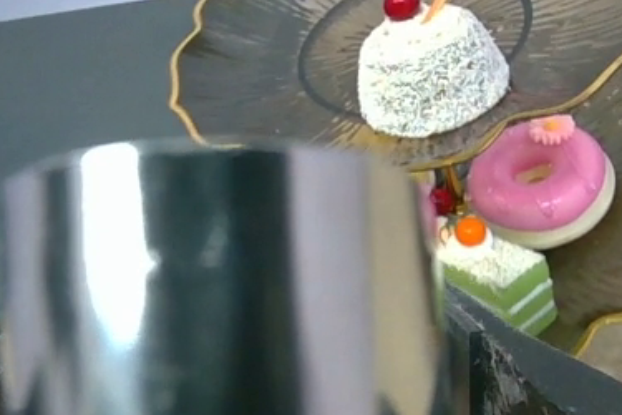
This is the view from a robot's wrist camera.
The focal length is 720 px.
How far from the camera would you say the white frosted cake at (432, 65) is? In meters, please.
0.242 m

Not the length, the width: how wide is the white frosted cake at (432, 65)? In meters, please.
0.052 m

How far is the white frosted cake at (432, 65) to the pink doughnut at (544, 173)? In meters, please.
0.121 m

